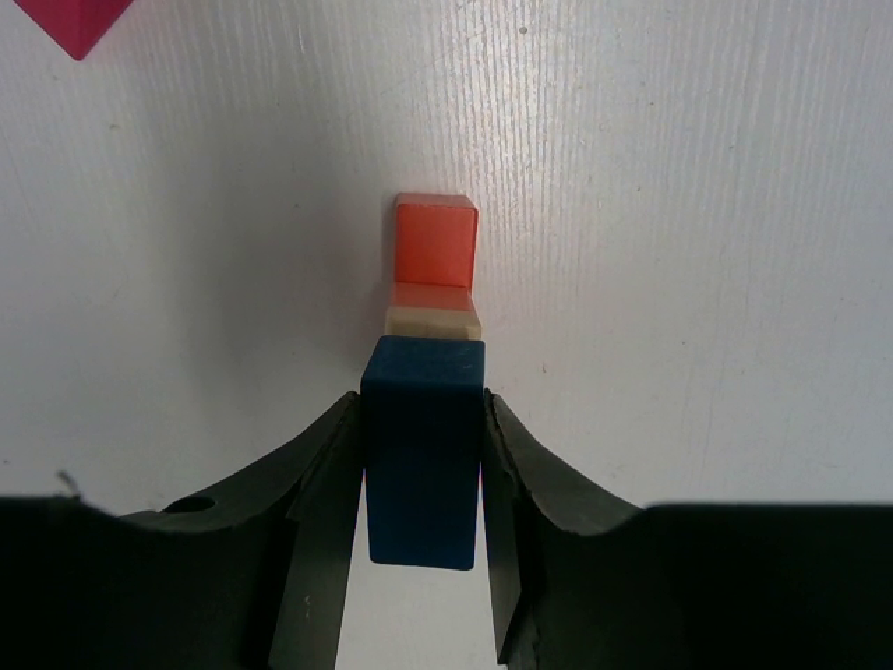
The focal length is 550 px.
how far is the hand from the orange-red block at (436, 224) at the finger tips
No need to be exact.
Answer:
78 mm.
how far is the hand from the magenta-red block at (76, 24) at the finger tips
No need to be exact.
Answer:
181 mm.
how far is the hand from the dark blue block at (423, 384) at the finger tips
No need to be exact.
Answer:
17 mm.
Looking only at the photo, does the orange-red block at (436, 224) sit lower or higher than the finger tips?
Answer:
Higher.
